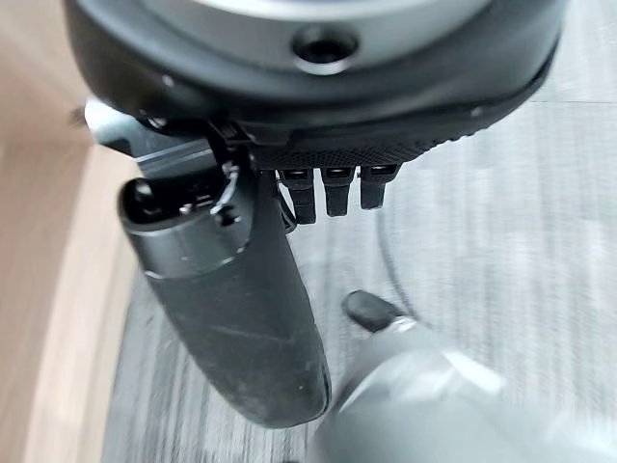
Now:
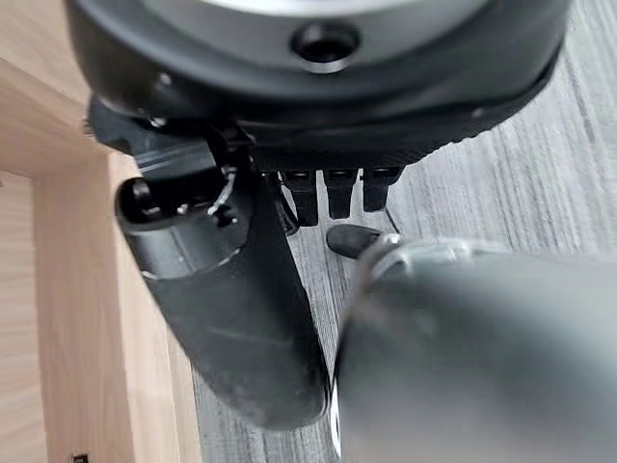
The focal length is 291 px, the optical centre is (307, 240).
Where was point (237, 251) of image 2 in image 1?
on the gripper
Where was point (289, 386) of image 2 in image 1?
on the gripper
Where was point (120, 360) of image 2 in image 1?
[35, 368]
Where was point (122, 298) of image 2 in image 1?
[57, 301]
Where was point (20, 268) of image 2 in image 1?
out of view
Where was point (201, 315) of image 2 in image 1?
on the gripper
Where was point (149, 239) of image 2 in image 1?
on the gripper
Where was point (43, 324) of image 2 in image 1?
out of view
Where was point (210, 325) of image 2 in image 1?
on the gripper
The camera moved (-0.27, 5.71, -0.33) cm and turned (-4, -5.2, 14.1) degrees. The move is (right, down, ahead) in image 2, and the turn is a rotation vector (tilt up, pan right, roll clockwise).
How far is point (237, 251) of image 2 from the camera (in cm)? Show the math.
Same point in image 1: it moves with the camera, so can't triangulate
Depth ~ 6.2 cm
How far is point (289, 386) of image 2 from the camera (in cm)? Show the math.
Same point in image 1: it moves with the camera, so can't triangulate
Depth ~ 8.8 cm
